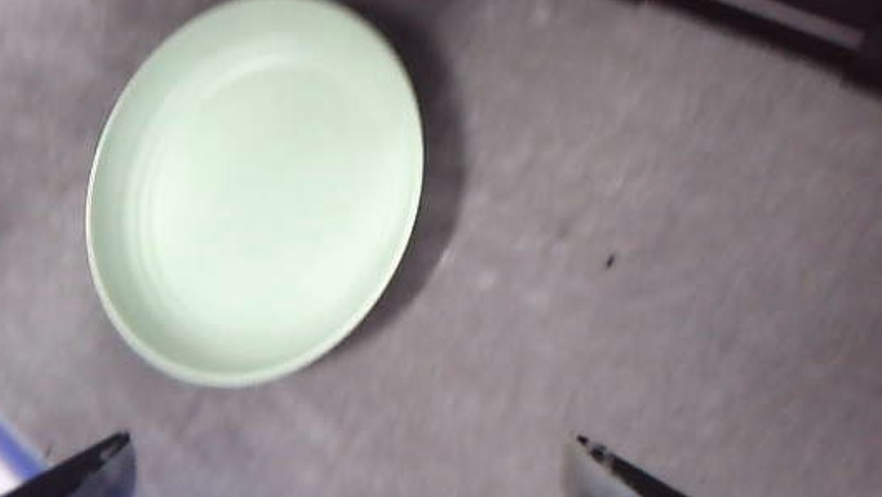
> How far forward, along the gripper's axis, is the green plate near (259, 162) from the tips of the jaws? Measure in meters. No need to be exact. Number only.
0.30
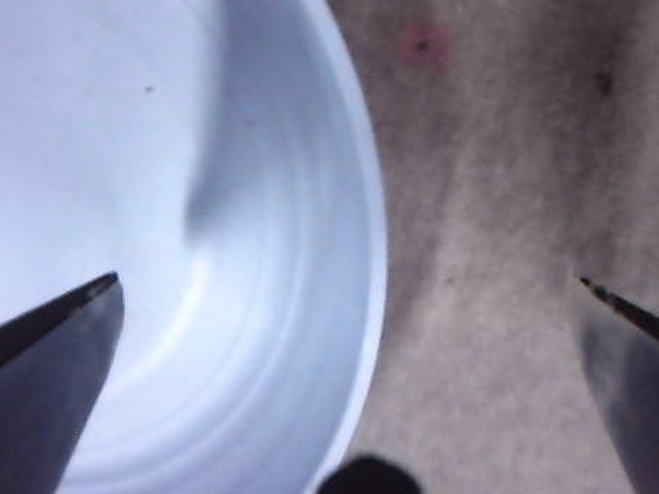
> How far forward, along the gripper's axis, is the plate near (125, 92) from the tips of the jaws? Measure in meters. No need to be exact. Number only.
0.03
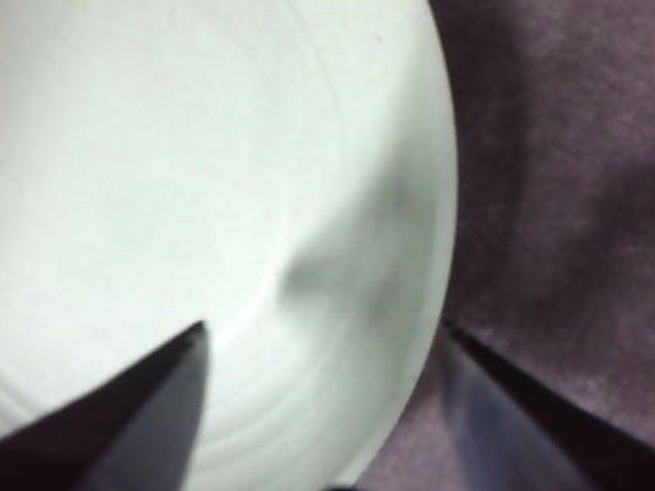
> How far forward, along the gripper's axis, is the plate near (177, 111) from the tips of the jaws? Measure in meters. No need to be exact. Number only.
0.04
